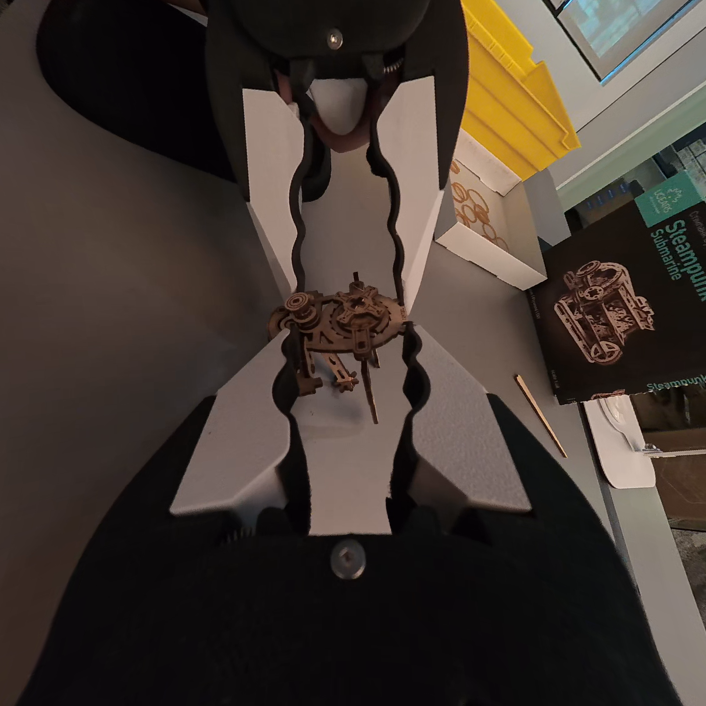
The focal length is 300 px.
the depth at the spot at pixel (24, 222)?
The camera is 14.4 centimeters from the spot at pixel (24, 222).
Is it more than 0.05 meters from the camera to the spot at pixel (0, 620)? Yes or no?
Yes
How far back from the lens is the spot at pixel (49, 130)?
About 16.2 centimeters from the camera.
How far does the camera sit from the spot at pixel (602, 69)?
227.2 centimeters from the camera.
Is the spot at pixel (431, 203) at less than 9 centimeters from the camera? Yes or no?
No
